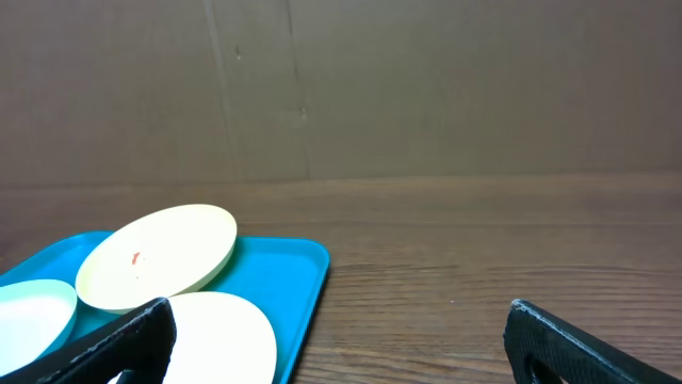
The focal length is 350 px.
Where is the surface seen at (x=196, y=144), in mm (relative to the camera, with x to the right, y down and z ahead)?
(-273, -89, 665)

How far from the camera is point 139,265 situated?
42.9 cm

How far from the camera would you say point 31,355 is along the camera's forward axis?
32.2cm

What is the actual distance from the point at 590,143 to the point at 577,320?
35.3 cm

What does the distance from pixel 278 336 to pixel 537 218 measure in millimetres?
353

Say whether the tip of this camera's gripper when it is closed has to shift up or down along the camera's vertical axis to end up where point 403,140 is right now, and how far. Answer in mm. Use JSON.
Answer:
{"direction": "up", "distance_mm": 120}

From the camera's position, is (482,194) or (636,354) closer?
(636,354)

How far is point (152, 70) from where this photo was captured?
2.029 ft

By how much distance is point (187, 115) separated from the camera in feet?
2.113

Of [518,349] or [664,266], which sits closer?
[518,349]

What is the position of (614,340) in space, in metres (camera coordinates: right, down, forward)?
(0.224, 0.122, 0.278)

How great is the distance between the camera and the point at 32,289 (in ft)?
1.290

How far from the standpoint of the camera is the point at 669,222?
0.408 metres

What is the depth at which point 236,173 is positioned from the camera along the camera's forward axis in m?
0.677

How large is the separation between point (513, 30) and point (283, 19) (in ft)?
1.125

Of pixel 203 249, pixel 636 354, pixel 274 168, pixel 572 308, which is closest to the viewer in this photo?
pixel 636 354

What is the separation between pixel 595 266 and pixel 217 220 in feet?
1.464

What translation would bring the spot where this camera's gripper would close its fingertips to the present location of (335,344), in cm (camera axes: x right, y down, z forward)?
(-0.2, 10.1, 21.1)

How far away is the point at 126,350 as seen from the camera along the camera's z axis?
0.074 meters

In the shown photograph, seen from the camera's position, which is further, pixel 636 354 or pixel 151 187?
pixel 151 187

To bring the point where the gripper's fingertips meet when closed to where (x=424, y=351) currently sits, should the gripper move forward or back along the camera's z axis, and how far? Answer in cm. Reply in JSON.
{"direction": "forward", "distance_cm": 19.5}

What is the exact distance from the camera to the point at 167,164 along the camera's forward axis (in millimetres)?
697

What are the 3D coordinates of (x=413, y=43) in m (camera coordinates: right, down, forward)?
(0.116, -0.224, 0.523)

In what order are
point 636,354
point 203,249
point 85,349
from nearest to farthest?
point 85,349 → point 636,354 → point 203,249

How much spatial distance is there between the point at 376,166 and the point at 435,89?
0.162 m

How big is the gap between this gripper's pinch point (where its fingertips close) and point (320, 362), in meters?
0.225

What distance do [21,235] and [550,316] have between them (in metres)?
0.750
